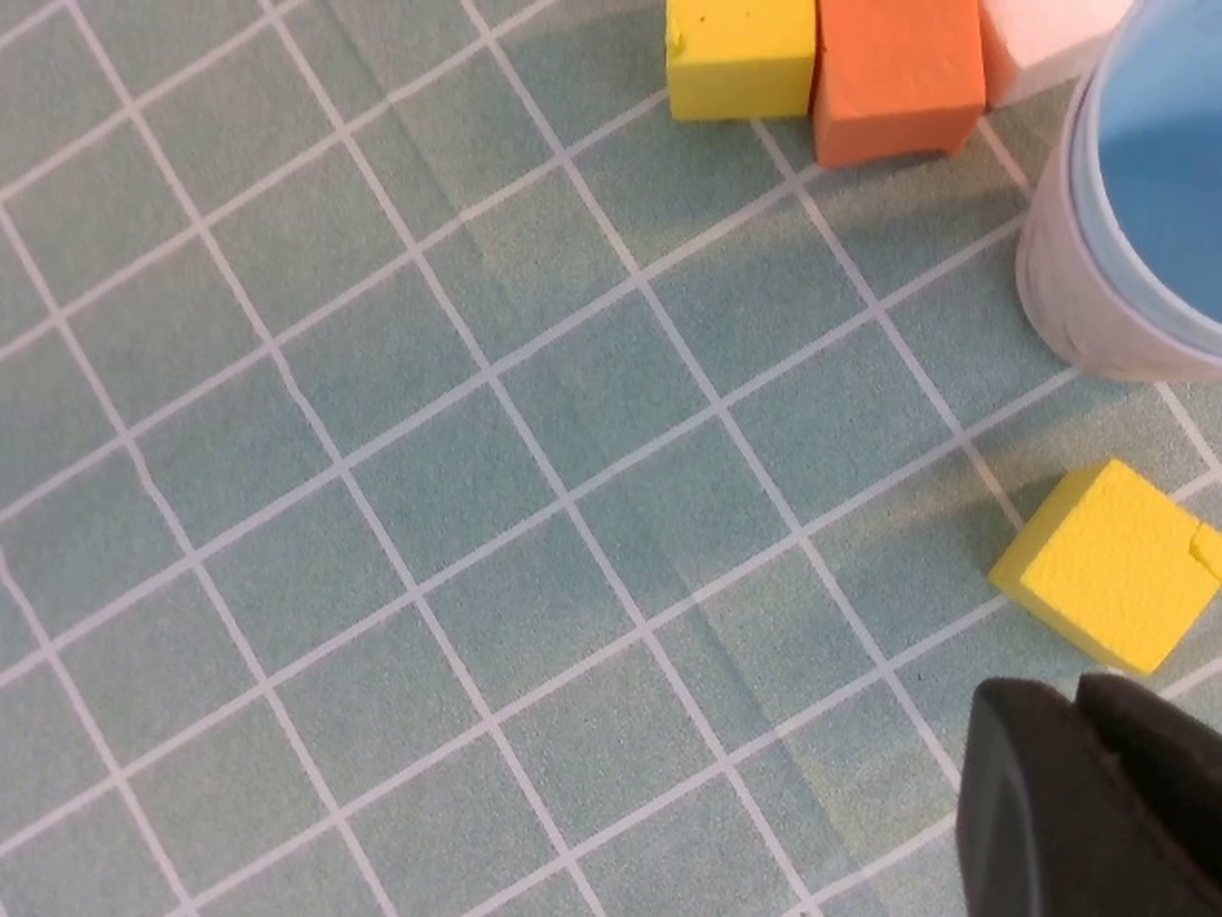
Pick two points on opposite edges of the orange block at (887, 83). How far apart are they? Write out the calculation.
Real size ~ 3.8 cm
Edge pixels: (820, 83), (984, 83)
Size in pixels = 984 - 820 = 164 px
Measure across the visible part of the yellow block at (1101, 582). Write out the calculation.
Real size ~ 3.9 cm
Edge pixels: (1063, 635), (1165, 497)
Size in pixels = sqrt((1165 - 1063)**2 + (635 - 497)**2) = 172 px
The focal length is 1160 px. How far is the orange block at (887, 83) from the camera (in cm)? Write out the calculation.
Distance from the camera = focal length * real size / size in pixels = 1160 * 3.8 / 164 = 26.9 cm
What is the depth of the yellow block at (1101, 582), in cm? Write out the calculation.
Distance from the camera = focal length * real size / size in pixels = 1160 * 3.9 / 172 = 26.3 cm
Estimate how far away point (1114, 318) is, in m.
0.227
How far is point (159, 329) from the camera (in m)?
0.335
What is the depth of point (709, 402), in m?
0.316
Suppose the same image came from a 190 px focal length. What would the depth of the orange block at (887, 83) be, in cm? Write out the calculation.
Distance from the camera = focal length * real size / size in pixels = 190 * 3.8 / 164 = 4.4 cm
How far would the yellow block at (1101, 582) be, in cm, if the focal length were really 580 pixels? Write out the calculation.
Distance from the camera = focal length * real size / size in pixels = 580 * 3.9 / 172 = 13.2 cm
